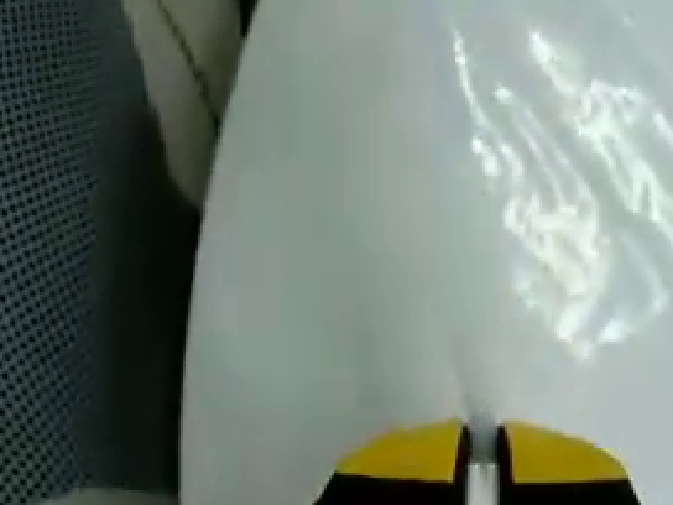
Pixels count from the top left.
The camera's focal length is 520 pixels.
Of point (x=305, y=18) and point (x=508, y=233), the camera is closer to point (x=508, y=233).
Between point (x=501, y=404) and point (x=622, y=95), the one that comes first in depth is point (x=501, y=404).
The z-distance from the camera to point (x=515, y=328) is 17 cm.
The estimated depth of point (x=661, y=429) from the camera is 15 cm.
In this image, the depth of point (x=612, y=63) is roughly 22 cm.
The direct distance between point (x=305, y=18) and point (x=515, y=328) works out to 17 cm.
